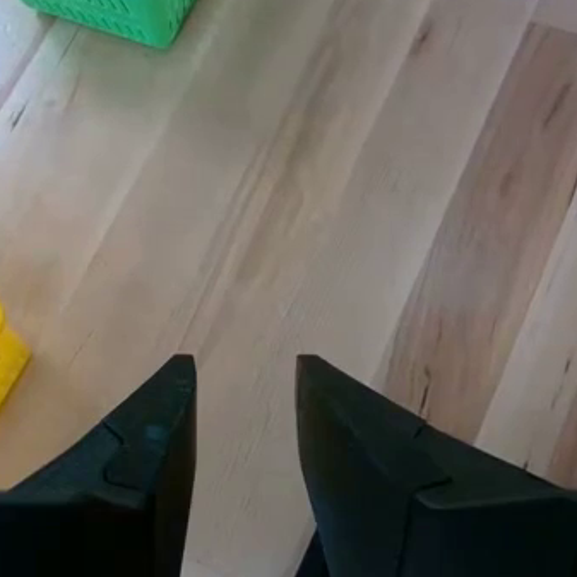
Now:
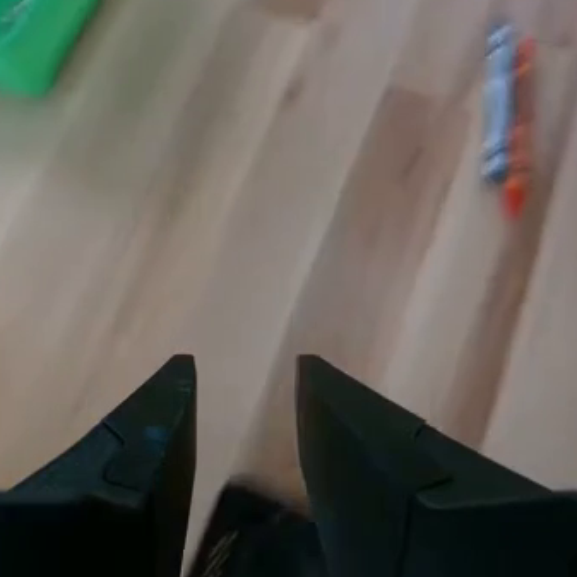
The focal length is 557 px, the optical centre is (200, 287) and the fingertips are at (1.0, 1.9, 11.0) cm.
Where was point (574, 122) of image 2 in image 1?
out of view
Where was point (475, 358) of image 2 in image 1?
out of view
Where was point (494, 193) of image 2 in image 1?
out of view
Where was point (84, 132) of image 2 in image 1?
[211, 81]
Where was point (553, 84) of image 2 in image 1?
out of view
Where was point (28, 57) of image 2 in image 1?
[162, 2]
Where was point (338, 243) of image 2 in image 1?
[473, 190]
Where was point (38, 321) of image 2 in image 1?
[166, 265]
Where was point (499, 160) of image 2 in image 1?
out of view
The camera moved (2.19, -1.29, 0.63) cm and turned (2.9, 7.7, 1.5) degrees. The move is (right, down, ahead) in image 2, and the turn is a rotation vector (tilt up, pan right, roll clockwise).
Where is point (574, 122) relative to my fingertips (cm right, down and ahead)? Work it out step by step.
Match in image 1: out of view, so can't triangulate
Estimated depth ≈ 25.8 cm
Right of the camera ≈ 17.6 cm
Down from the camera ≈ -7.8 cm
From the fingertips = (right, down, depth) − fingertips = (17.6, -7.8, 25.8) − (1.0, 1.9, 11.0) = (16.6, -9.7, 14.8) cm
Between the fingers? no
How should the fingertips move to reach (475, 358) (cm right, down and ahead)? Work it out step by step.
Match in image 1: out of view, so can't triangulate
Estimated depth ≈ 22.8 cm
Right of the camera = (x − centre x) × depth ÷ focal length = (475 − 200) × 22.8 ÷ 557 = 11.3 cm
Down from the camera = (y − centre y) × depth ÷ focal length = (358 − 287) × 22.8 ÷ 557 = 2.9 cm
From the fingertips = (right, down, depth) − fingertips = (11.3, 2.9, 22.8) − (1.0, 1.9, 11.0) = (10.3, 1.0, 11.8) cm
Between the fingers? no
